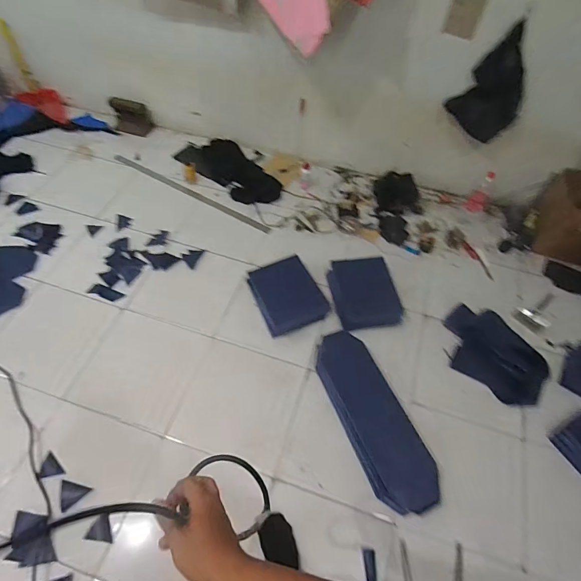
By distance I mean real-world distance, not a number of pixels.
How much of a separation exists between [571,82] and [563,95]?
0.163ft

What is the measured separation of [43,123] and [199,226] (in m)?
1.158

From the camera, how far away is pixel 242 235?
174.8cm

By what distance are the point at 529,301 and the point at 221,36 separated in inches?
69.90

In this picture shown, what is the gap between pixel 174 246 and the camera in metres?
1.686

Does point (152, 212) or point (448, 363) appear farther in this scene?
point (152, 212)

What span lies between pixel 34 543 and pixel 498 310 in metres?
1.830

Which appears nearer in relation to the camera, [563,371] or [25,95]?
[563,371]

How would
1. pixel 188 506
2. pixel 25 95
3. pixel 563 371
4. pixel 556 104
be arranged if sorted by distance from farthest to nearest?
1. pixel 25 95
2. pixel 563 371
3. pixel 556 104
4. pixel 188 506

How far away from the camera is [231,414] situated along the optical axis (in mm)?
1345

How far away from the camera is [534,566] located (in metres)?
1.131

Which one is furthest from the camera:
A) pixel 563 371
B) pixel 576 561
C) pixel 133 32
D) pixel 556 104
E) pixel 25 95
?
pixel 25 95

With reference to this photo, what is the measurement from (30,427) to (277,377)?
2.773 ft

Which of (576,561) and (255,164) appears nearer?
(576,561)

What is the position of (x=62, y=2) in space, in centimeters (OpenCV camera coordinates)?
(-112.0, -141.6, 183.1)

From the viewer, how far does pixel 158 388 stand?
4.508 ft

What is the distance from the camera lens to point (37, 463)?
3.916 feet

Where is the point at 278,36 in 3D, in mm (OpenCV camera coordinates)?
(-49, -1064, 1561)

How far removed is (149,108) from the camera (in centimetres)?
205.9

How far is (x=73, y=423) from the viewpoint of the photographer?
1.281 meters

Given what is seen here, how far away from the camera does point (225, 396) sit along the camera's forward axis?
136.7cm

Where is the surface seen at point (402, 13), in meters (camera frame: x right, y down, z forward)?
(0.420, -1.041, 1.398)

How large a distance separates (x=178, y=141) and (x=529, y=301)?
1.907m
